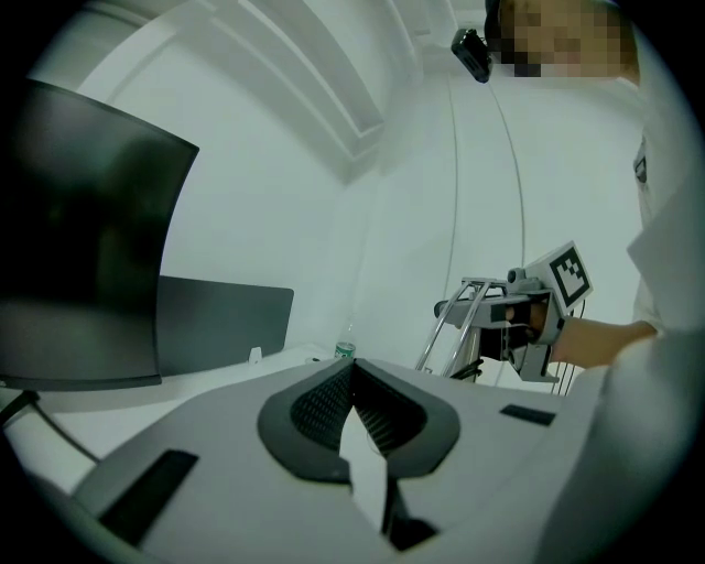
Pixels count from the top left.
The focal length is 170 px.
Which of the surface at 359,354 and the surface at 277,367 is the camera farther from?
surface at 359,354
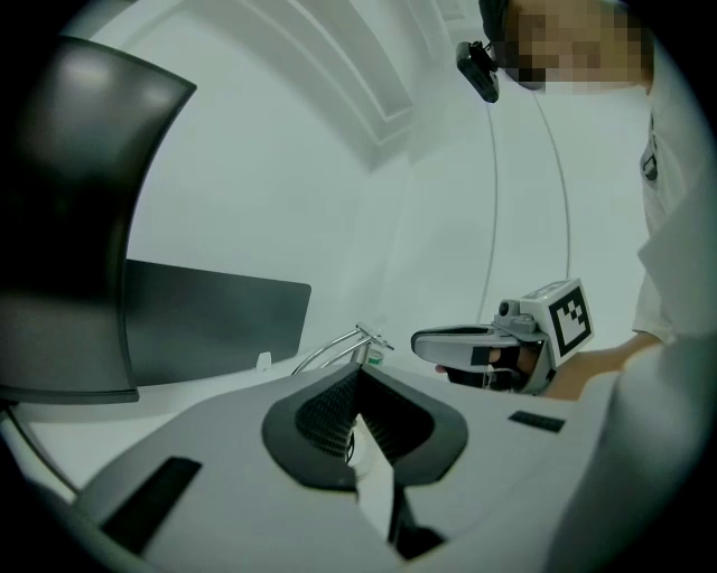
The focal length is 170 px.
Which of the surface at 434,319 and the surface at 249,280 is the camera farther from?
surface at 434,319
